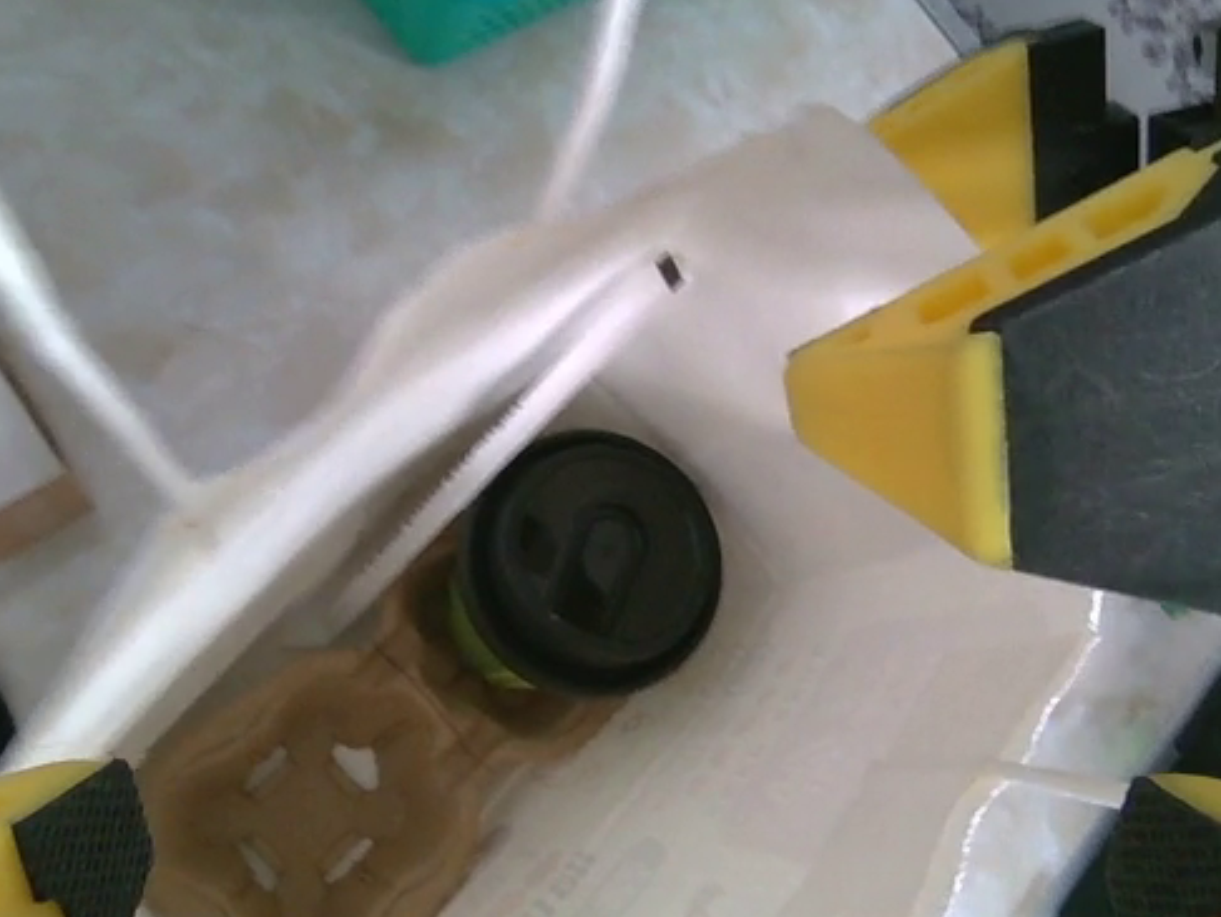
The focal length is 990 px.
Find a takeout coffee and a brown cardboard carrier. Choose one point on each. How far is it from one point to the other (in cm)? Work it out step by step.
Takeout coffee: at (591, 558), depth ≈ 31.0 cm
Brown cardboard carrier: at (315, 830), depth ≈ 37.5 cm
Difference in the image plane ≈ 15.4 cm
Depth difference = 37.5 − 31.0 = 6.5 cm
Straight-line distance = √(difference in the image plane² + depth difference²) = √(15.4² + 6.5²) = 16.7 cm
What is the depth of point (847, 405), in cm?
14.0
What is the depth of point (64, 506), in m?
0.357
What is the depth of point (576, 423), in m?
0.345
